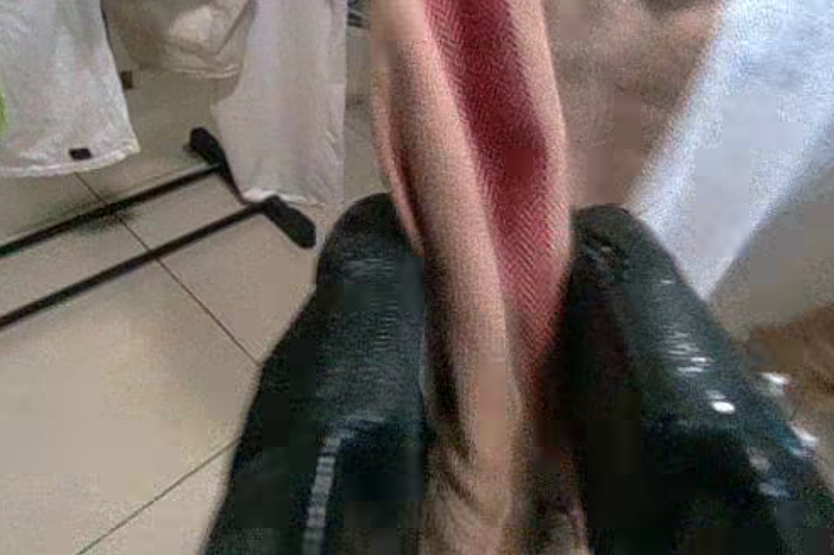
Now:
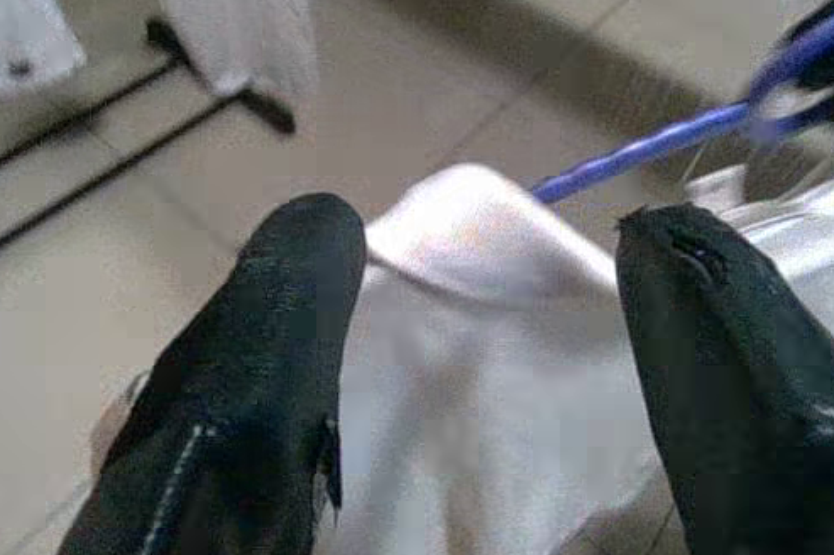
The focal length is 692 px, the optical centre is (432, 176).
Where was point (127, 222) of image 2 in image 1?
[144, 312]
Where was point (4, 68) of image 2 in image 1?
[65, 151]
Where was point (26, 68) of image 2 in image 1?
[84, 154]
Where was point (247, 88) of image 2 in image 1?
[274, 201]
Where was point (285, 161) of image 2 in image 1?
[301, 272]
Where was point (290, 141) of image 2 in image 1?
[306, 254]
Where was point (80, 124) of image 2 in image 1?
[114, 215]
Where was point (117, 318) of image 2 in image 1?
[120, 404]
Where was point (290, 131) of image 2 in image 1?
[308, 246]
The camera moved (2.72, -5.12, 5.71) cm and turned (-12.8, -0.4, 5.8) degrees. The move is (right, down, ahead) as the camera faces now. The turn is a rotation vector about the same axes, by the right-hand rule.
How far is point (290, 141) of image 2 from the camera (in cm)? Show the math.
In image 1: (306, 254)
Lens distortion: small
Corrected for the turn = (306, 254) rotated by (12.8, 0.4, -5.8) degrees = (312, 111)
Parallax in y = 111 - 141 = -30 px
Pixels from centre = 111 - 176 = -65 px
Depth = (focal length * move down - pixels from centre * move ahead) / parallax = (692 * (-5.12) - (-65) * 5.71) / (-30) = (-3543.04 - (-371.15)) / (-30) = -3171.89 / (-30) = 105.7 cm
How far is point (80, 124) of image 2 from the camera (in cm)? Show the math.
In image 1: (114, 215)
Lens distortion: small
Corrected for the turn = (114, 215) rotated by (12.8, 0.4, -5.8) degrees = (115, 92)
Parallax in x = 115 - 80 = 35 px
Pixels from centre = 115 - 432 = -317 px
Depth = (focal length * move right - pixels from centre * move ahead) / parallax = (692 * 2.72 - (-317) * 5.71) / 35 = (1882.24 - (-1810.07)) / 35 = 3692.31 / 35 = 105.5 cm
